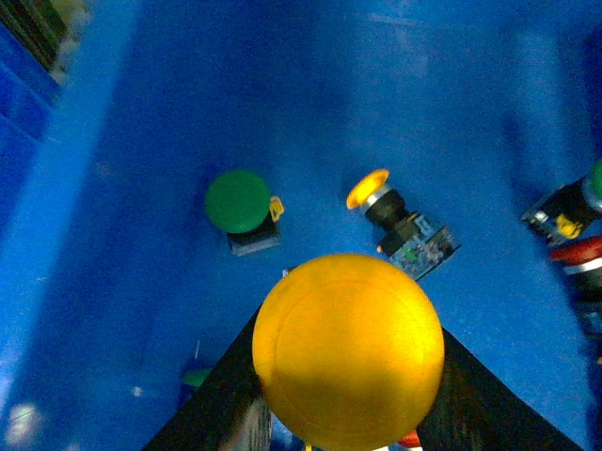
Q1. How far back from the lens is pixel (429, 118)? Use a full sentence.
A1. The z-distance from the camera to pixel (429, 118) is 32.1cm.

Q2. How far is the yellow button at (348, 350) from me, looking through this camera? Use a full sentence. (Use "n/a" if it's out of view.)
A2. The estimated depth of the yellow button at (348, 350) from the camera is 7.2cm.

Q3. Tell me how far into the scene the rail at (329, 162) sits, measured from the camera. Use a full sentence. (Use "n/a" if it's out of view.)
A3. n/a

